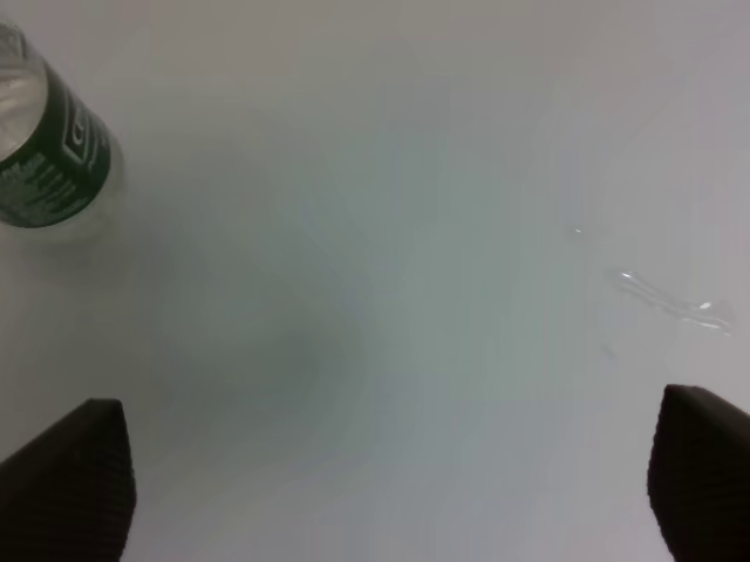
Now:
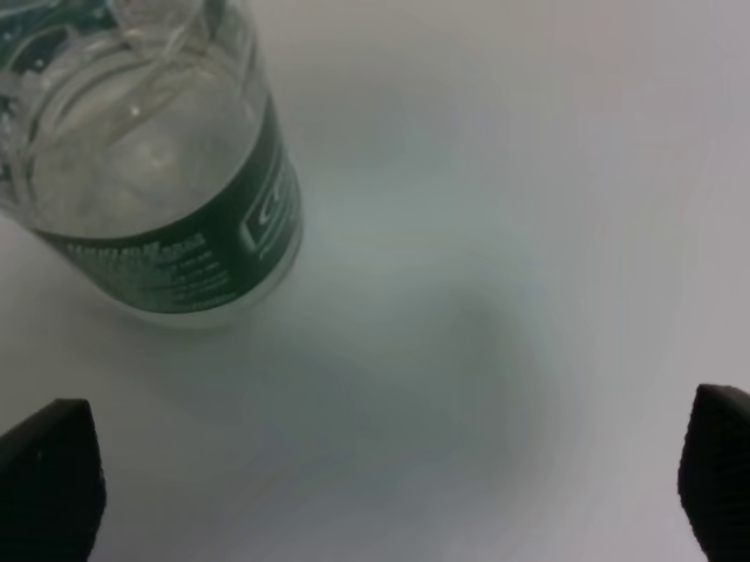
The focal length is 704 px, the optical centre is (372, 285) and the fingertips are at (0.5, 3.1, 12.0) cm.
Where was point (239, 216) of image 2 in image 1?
[58, 139]
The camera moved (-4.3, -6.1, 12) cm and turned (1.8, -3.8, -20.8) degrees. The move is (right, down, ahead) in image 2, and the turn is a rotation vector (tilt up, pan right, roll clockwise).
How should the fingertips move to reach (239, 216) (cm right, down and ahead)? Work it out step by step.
In image 1: (58, 139)
Lens distortion: small
Without the rotation = (58, 139) rotated by (-1.8, 3.8, 20.8) degrees = (179, 74)
Disparity in y = 74 - 216 = -142 px
Pixels from centre = 74 - 285 = -211 px
Depth = (focal length * move down - pixels from centre * move ahead) / disparity = (704 * (-6.1) - (-211) * 12) / (-142) = (-4294.4 - (-2532)) / (-142) = -1762.4 / (-142) = 12.4 cm
Right of the camera = (x - centre x) * depth / focal length = (239 - 372) * 12.4 / 704 = -2.3 cm
Down from the camera = (y - centre y) * depth / focal length = (216 - 285) * 12.4 / 704 = -1.2 cm
Offset = (right, down, depth) - fingertips = (-2.3, -1.2, 12.4) - (0.5, 3.1, 12.0) = (-2.8, -4.3, 0.4) cm
Between the fingers? no
